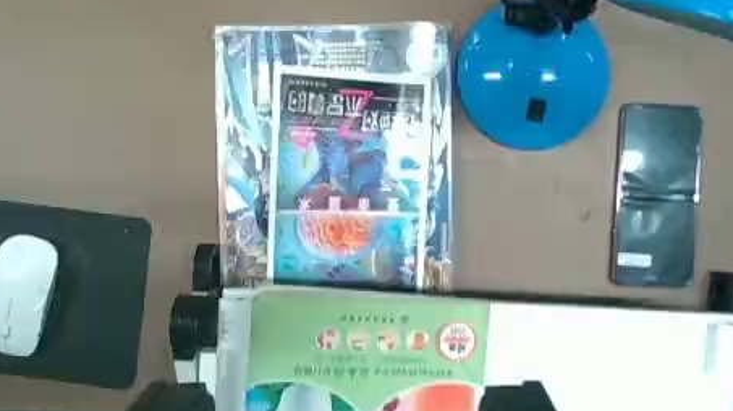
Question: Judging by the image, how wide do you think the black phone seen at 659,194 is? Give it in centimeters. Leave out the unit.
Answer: 7.7

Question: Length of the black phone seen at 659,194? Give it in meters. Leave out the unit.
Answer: 0.170

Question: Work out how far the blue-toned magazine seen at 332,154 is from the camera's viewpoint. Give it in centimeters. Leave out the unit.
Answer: 54.9

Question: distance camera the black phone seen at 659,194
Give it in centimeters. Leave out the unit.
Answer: 57.4

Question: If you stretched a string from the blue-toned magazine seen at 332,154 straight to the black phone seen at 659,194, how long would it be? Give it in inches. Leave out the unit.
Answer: 11.9

